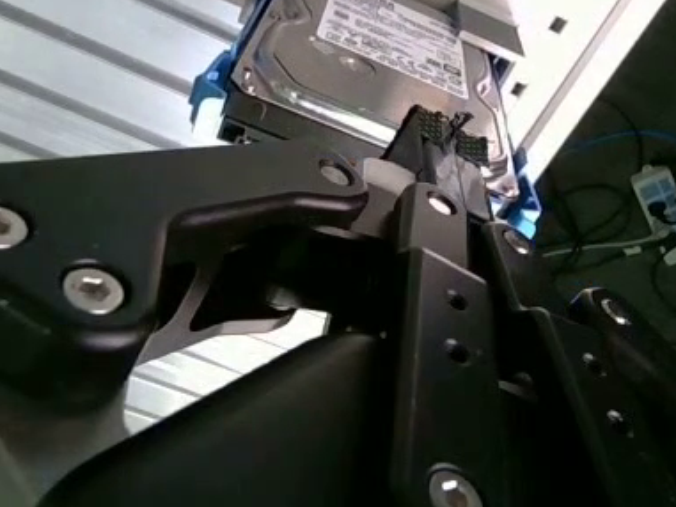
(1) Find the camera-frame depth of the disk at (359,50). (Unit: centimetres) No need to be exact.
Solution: About 25 cm from the camera.
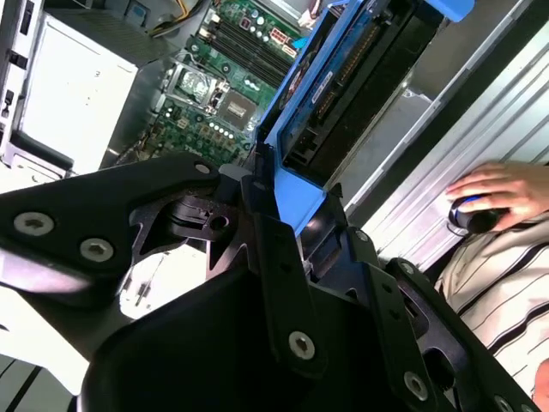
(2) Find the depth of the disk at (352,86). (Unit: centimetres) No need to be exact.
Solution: About 14 cm from the camera.
